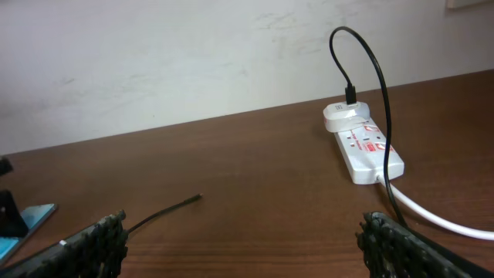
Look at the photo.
1. Find the left/right offset of the white adapter at 345,116 relative to the tips of the gripper. I need it in centimeters. Round it.
16 cm right
2. Determine the axial distance between the fingertips and the white adapter at 345,116. I need it in centimeters. Round it.
30 cm
